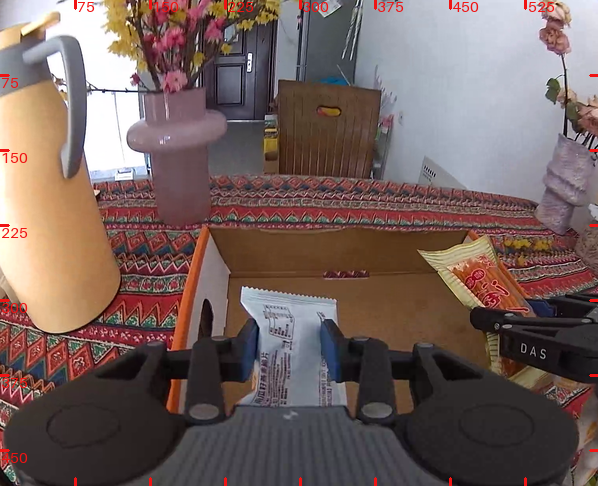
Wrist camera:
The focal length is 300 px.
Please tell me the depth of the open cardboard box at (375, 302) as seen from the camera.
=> Maybe 0.325 m.
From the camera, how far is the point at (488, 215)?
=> I'd say 0.558 m.
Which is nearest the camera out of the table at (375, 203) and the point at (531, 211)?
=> Pretty sure it's the table at (375, 203).
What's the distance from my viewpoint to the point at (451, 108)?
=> Roughly 1.191 m from the viewpoint.
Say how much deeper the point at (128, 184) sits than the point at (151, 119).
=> Approximately 0.207 m.
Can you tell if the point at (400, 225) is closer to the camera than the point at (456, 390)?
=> no
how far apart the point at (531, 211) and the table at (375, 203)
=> Close to 0.508 m.
